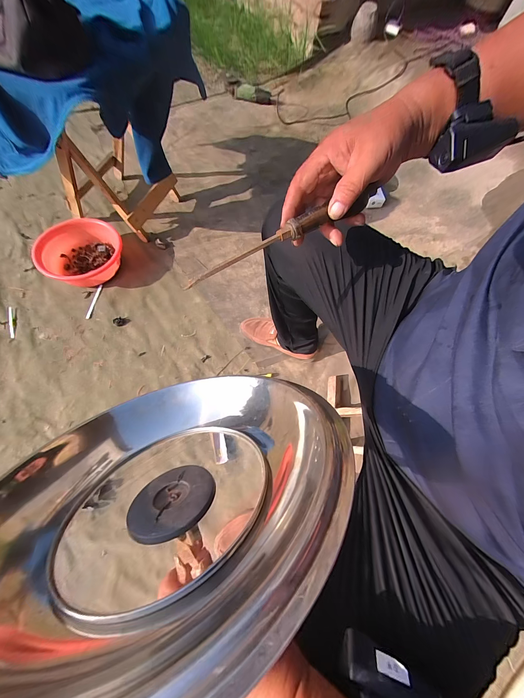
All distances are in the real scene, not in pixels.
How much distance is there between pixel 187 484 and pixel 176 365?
0.62m

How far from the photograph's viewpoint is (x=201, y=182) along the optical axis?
1.15 metres

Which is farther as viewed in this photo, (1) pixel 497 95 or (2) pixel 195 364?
(2) pixel 195 364

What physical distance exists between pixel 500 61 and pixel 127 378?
88.6cm

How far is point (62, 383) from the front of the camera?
0.75 metres

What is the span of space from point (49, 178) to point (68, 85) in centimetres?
81.3

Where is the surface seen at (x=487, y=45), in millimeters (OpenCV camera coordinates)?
(202, -272, 232)

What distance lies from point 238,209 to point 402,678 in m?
1.26

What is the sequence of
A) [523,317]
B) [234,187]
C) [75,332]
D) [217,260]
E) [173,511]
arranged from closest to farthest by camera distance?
1. [523,317]
2. [173,511]
3. [75,332]
4. [217,260]
5. [234,187]

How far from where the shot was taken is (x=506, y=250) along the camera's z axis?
19.2 cm

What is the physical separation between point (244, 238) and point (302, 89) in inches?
41.45

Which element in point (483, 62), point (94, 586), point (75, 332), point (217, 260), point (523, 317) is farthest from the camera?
point (217, 260)

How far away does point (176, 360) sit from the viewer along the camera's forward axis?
0.81 m

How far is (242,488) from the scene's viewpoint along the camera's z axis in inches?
26.18

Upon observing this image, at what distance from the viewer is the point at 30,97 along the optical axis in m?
0.51

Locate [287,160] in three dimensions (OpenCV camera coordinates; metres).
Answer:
(0.118, -0.884, 1.221)

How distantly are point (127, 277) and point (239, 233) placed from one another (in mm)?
459

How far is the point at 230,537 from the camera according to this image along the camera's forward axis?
1.938ft

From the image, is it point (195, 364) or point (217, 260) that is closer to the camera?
point (195, 364)

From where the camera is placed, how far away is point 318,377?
0.83 m

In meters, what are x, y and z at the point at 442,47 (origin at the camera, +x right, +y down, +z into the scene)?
(1.020, -1.701, 1.466)

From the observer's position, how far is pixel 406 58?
1.37 metres

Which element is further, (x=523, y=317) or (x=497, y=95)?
(x=497, y=95)
